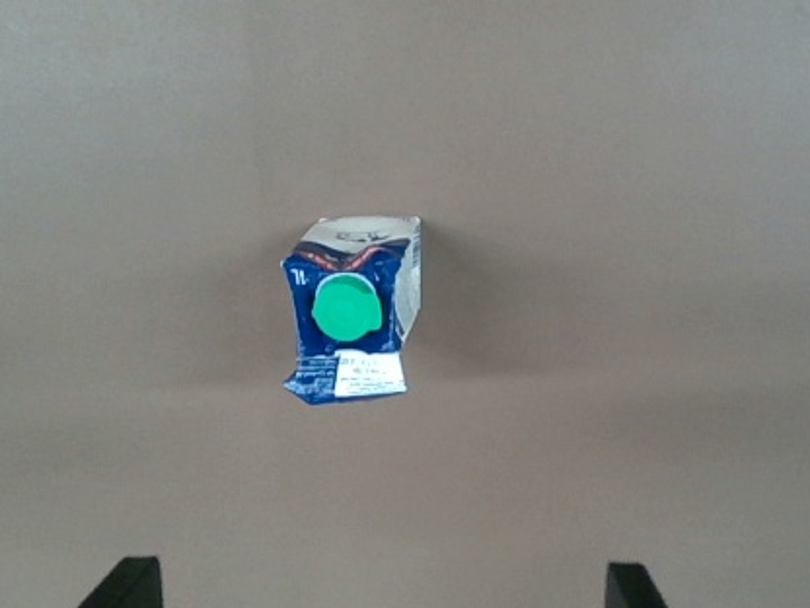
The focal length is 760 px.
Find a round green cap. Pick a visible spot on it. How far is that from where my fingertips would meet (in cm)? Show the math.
Where the fingertips would meet: pixel (391, 581), depth ≈ 16.4 cm
Round green cap: pixel (347, 312), depth ≈ 37.2 cm
Forward = object depth - fingertip depth = 37.2 - 16.4 = 20.8 cm
Right of the fingertips ≈ -3.5 cm
Down from the fingertips ≈ -5.7 cm
Straight-line distance = √(forward² + right² + down²) = √(20.8² + (-3.5)² + (-5.7)²) = 21.8 cm
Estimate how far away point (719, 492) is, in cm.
60.7
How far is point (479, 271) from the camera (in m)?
0.566
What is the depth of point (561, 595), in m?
0.627
